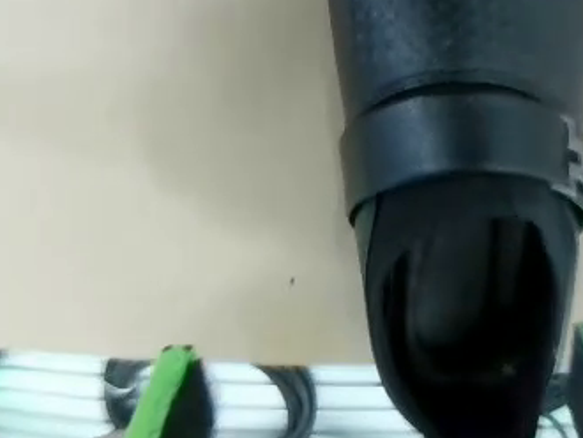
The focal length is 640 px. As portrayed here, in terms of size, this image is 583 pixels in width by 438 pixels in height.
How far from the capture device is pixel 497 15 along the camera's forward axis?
0.523 ft

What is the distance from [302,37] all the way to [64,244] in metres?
0.15

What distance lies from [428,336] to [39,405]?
47.8 cm

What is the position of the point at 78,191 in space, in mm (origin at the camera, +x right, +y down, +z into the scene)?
(-94, -12, 272)

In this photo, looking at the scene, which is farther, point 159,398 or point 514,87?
point 514,87

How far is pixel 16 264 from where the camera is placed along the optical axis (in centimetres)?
29.6

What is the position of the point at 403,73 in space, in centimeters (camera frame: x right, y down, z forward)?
(2.9, -3.9, 16.5)

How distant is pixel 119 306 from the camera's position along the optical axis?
0.30m

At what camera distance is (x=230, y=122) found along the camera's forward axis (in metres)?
0.25

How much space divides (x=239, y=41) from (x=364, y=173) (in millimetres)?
88

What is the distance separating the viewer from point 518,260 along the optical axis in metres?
0.18

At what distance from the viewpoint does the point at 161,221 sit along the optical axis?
275mm

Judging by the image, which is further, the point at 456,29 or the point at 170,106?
the point at 170,106

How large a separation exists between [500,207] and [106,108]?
0.540 ft

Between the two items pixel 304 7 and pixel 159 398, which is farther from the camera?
pixel 304 7

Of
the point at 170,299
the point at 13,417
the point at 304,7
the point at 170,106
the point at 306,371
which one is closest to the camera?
the point at 304,7

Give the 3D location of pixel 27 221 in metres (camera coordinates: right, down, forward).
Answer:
(-0.124, 0.002, 0.283)

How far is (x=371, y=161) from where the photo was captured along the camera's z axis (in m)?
0.17

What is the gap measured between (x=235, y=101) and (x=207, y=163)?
3.0 cm

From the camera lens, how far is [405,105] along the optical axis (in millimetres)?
163

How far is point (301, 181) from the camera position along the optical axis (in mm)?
259

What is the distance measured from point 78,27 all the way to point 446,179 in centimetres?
15.8

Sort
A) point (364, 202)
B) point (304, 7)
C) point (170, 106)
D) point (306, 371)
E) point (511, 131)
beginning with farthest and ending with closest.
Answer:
point (306, 371)
point (170, 106)
point (304, 7)
point (364, 202)
point (511, 131)
